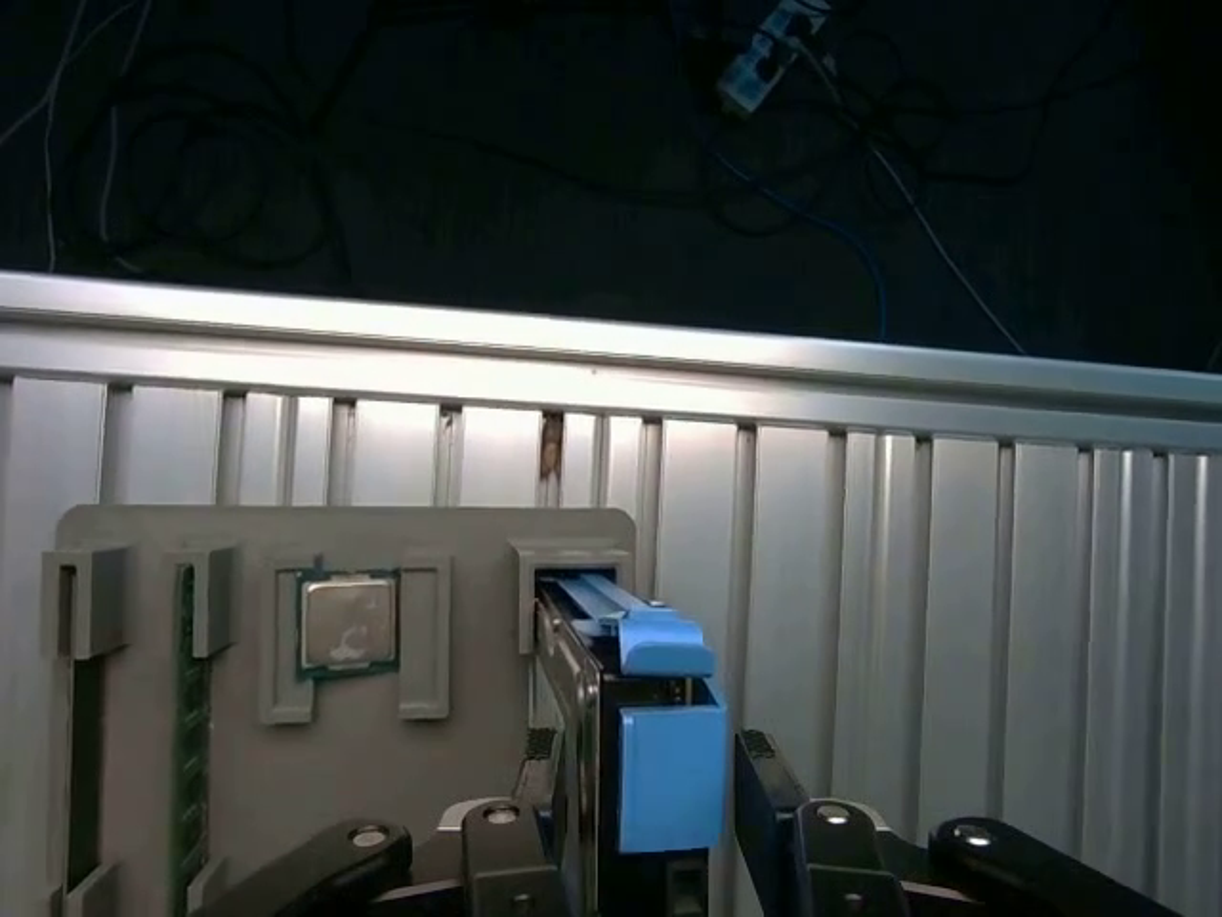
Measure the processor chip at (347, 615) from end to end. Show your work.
True size ≈ 3.6 cm
Edges: (347, 574), (347, 673)
Size in pixels = 673 − 574 = 99 px
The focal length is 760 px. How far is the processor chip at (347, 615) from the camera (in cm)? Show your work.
Distance = focal length × true size / size in pixels = 760 × 3.6 / 99 = 27.6 cm
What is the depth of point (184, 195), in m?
1.072
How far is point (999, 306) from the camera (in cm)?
126.5
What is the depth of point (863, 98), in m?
1.233
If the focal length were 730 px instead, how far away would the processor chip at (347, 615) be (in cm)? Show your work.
Distance = focal length × true size / size in pixels = 730 × 3.6 / 99 = 26.5 cm
